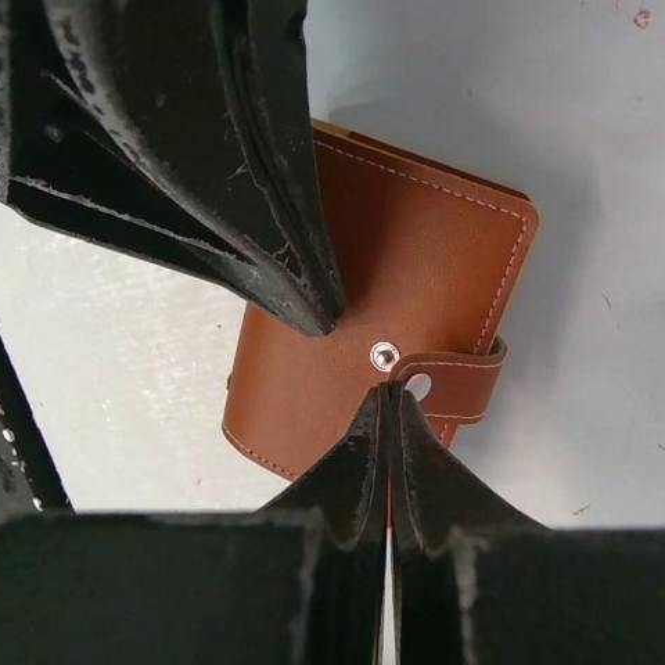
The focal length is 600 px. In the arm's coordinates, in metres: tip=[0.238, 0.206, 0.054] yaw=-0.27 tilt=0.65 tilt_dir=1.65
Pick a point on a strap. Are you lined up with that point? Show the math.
Strap: at (462, 373)
Spot straight below the gripper: (425, 347)
Offset right in the picture ≈ 0.017 m
Offset up in the picture ≈ 0.005 m, ignoring height (the point only appears below the landing spot because of the viewpoint)
Picture right, in the arm's axes = (cos(yaw), sin(yaw)) = (cos(-0.27), sin(-0.27)) = (0.964, -0.267)
Picture up, in the arm's axes = (-sin(yaw), cos(yaw)) = (0.267, 0.964)
Move = offset right * picture right + offset up * picture up = 0.017 * (0.964, -0.267) + 0.005 * (0.267, 0.964) = (0.018, 0.000) m
New position = tip + move = (0.238, 0.206) + (0.018, 0.000) = (0.256, 0.206) m
Length of the move = sqrt(0.018^2 + 0.000^2) = 0.018 m
Lined up (within 0.02 m)? 0.018 < 0.02, so yes
